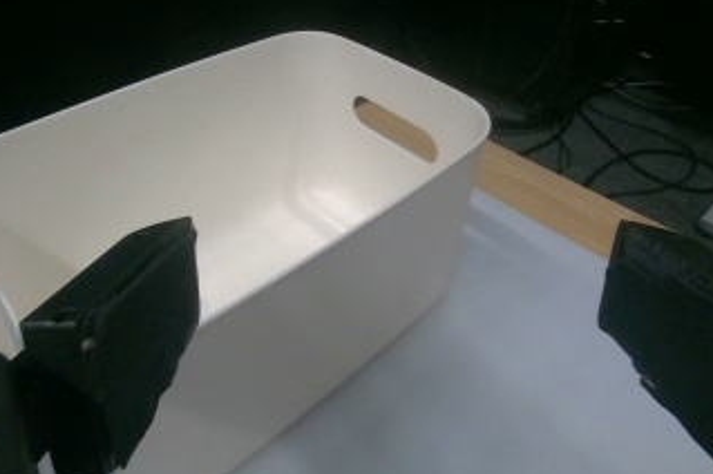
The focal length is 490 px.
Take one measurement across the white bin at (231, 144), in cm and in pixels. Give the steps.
Physical span ≈ 22.4 cm
Edges: (170, 73), (299, 414)
Span in pixels = √((299 - 170)² + (414 - 73)²) = 365 px
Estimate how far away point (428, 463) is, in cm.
27.6
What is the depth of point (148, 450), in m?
0.202
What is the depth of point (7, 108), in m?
1.063
